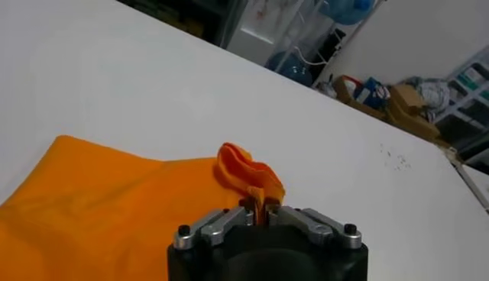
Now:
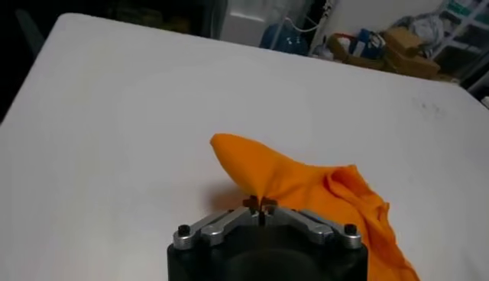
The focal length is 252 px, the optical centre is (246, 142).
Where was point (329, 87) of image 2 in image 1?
[288, 107]
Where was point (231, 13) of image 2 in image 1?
[242, 28]
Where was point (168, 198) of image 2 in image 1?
[19, 156]
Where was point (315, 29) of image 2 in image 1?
[322, 65]
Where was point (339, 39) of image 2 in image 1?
[346, 81]
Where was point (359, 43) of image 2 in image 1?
[365, 90]
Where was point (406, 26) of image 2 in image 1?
[414, 85]
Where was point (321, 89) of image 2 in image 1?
[277, 106]
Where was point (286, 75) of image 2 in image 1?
[244, 83]
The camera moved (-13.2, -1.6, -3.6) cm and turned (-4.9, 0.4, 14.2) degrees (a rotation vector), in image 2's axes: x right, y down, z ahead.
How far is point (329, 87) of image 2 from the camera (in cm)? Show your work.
In image 1: (288, 107)
Lens distortion: small
Corrected for the turn = (288, 107) rotated by (4.9, -0.4, -14.2) degrees = (274, 76)
Parallax in x = 274 - 329 = -55 px
Pixels from centre = 274 - 246 = 28 px
Depth = (focal length × move right - pixels from centre × move ahead) / parallax = (252 × (-13.2) - 28 × (-3.6)) / (-55) = (-3326.4 - (-100.8)) / (-55) = -3225.6 / (-55) = 58.6 cm
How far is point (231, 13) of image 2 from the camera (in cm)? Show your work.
In image 1: (242, 28)
Lens distortion: small
Corrected for the turn = (242, 28) rotated by (4.9, -0.4, -14.2) degrees = (208, 6)
Parallax in x = 208 - 231 = -23 px
Pixels from centre = 208 - 246 = -38 px
Depth = (focal length × move right - pixels from centre × move ahead) / parallax = (252 × (-13.2) - (-38) × (-3.6)) / (-23) = (-3326.4 - 136.8) / (-23) = -3463.2 / (-23) = 150.6 cm
